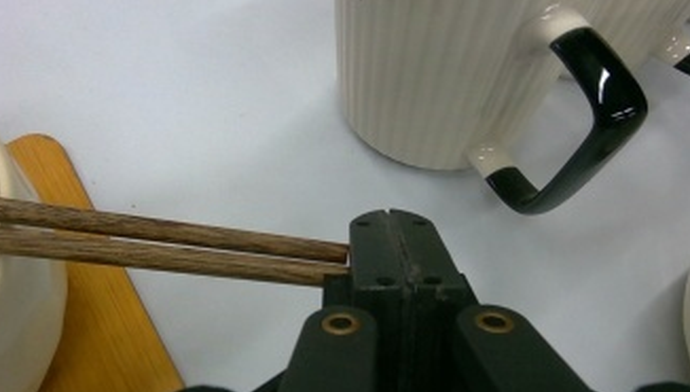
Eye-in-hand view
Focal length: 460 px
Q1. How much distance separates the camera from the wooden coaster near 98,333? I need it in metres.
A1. About 0.15 m.

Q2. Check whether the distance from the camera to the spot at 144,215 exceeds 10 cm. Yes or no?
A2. Yes.

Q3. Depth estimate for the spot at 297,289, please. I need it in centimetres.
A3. About 17 cm.

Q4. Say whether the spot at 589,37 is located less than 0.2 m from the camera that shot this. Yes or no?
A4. Yes.

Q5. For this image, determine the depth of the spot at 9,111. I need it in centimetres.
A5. About 21 cm.

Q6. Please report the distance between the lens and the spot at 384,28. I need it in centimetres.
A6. About 14 cm.

